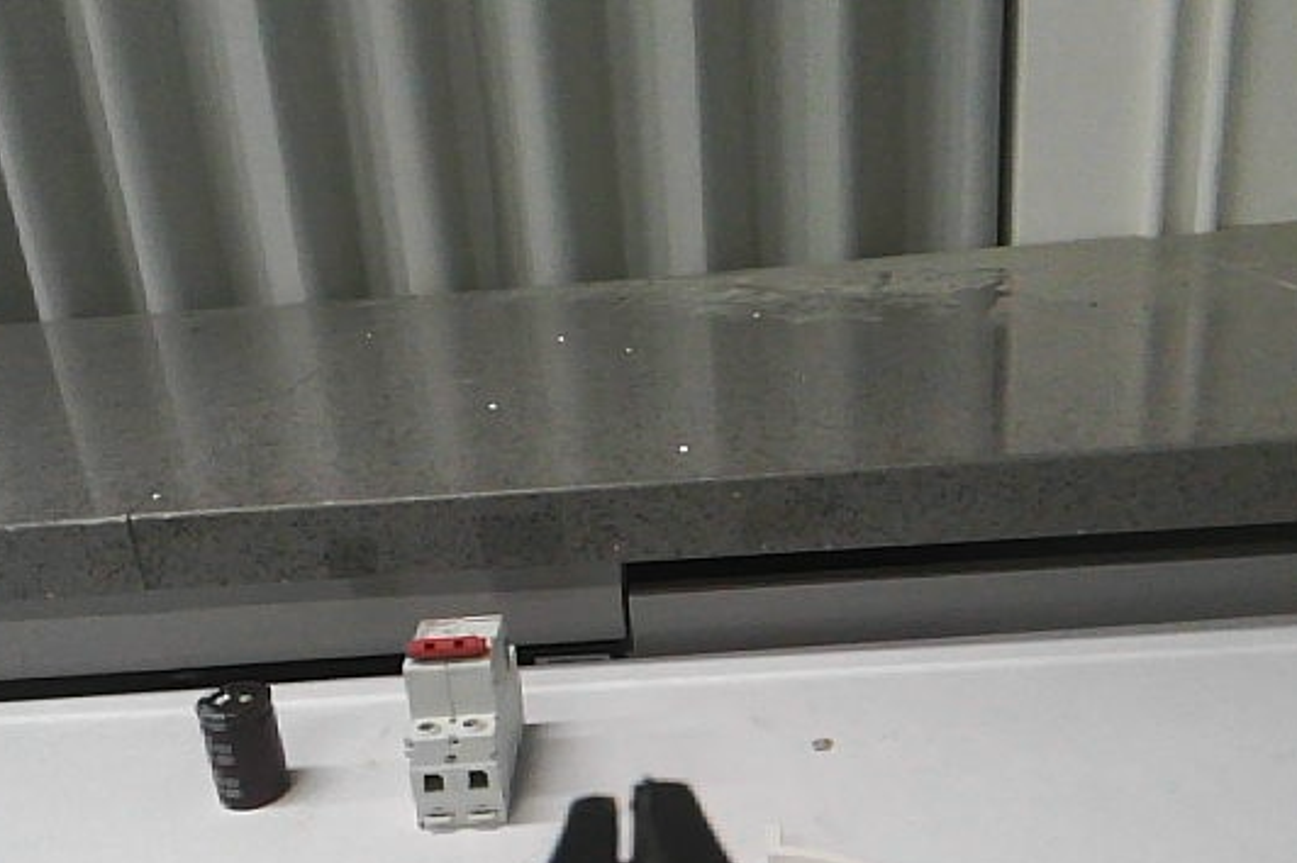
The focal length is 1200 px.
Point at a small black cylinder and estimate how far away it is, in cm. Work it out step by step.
Pixel: (235, 715)
Endpoints: (229, 684), (256, 807)
Size in the image = √((256 - 229)² + (807 - 684)²) = 126 px
Physical size ≈ 5.3 cm
Distance = focal length × physical size / size in the image = 1200 × 5.3 / 126 = 50.5 cm
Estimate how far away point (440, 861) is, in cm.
46.2
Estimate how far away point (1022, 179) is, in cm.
110.8
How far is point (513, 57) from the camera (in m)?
1.056
